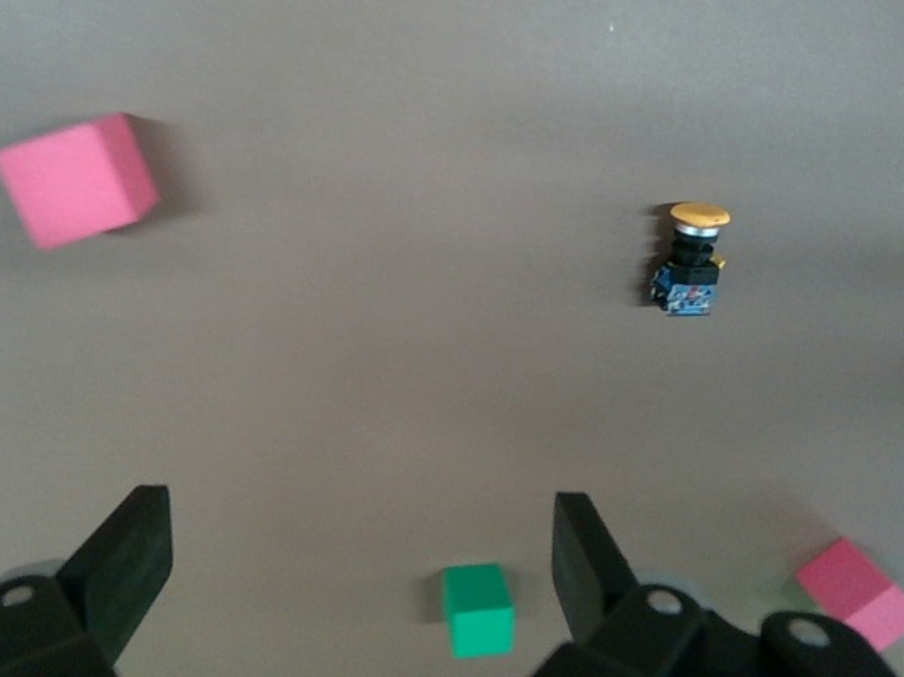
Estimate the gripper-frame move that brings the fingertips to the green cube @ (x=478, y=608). 2.8 in right, 9.2 in down, 13.4 in forward
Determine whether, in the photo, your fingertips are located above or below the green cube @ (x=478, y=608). Above
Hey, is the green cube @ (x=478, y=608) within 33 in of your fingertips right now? Yes
